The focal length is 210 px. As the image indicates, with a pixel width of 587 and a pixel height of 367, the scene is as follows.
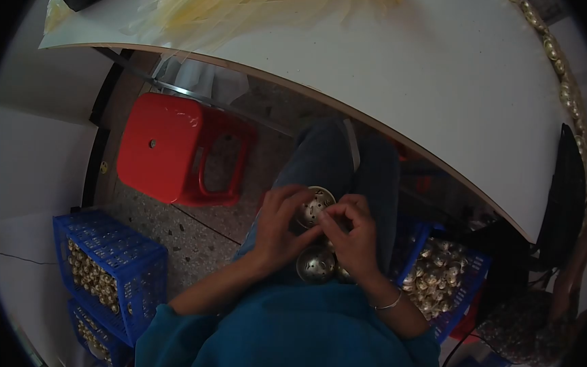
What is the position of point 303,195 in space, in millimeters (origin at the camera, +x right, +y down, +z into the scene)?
(12, 15, 262)

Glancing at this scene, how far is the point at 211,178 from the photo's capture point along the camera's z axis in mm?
917

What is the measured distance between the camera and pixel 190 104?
44.7 centimetres

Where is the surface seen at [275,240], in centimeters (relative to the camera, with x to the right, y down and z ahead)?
(-2.2, 7.0, 24.8)

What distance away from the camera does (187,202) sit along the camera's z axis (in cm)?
52.0

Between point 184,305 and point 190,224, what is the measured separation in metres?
0.74

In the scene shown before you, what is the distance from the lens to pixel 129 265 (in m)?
0.66

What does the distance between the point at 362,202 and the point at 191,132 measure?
413mm

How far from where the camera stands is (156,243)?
900mm

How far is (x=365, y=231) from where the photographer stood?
232 mm

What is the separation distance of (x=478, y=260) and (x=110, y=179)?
1.96 metres

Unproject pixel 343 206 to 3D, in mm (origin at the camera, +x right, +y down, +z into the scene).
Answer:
(63, 28, 254)

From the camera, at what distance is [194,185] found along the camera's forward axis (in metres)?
0.51

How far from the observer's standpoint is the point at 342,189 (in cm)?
33.5

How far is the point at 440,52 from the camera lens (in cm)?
12.1

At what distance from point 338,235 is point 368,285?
0.254 feet

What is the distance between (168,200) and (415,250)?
2.295 feet
